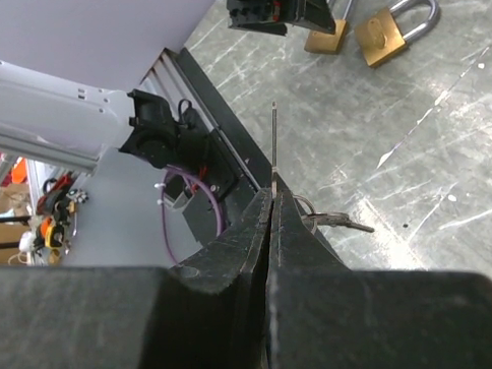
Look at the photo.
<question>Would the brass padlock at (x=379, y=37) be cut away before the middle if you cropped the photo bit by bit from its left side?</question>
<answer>no</answer>
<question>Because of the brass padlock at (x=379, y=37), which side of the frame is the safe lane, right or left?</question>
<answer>left</answer>
